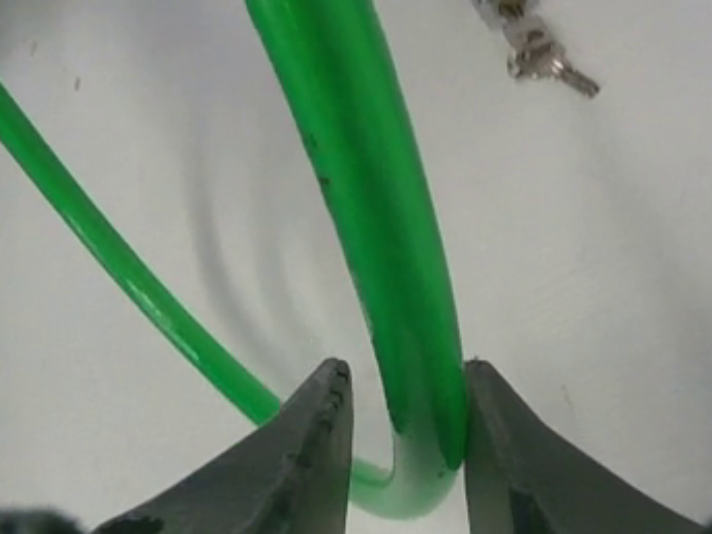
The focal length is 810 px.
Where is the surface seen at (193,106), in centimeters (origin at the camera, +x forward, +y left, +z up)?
(41.6, 8.1, 8.1)

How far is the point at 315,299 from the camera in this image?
33.9 centimetres

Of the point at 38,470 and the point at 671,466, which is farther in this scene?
the point at 38,470

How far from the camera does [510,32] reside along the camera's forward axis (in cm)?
33.5

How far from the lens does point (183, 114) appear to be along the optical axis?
1.370 feet

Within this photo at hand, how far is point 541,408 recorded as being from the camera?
0.278 meters

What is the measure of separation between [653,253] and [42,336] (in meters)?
0.289

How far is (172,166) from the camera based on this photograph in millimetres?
407

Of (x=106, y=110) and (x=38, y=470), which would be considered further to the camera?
(x=106, y=110)

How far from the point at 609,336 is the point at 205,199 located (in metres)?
0.203

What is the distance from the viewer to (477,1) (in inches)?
13.41

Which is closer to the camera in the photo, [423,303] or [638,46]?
[423,303]

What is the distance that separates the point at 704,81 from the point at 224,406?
23.0 cm

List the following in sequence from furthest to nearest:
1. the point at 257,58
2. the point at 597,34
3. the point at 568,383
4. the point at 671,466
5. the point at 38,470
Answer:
the point at 257,58 → the point at 38,470 → the point at 597,34 → the point at 568,383 → the point at 671,466

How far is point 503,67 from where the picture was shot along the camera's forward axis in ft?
1.109

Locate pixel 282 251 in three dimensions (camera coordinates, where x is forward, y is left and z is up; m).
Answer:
(0.356, 0.031, 0.007)

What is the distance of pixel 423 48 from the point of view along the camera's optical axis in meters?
0.362

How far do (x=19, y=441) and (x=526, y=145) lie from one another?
0.268m

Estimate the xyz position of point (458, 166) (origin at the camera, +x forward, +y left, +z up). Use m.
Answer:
(0.330, -0.042, 0.041)

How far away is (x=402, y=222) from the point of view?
10.4 cm

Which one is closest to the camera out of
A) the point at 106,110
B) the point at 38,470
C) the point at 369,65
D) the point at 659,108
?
the point at 369,65

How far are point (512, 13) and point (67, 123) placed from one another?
0.256m

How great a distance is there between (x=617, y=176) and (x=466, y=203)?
60 mm
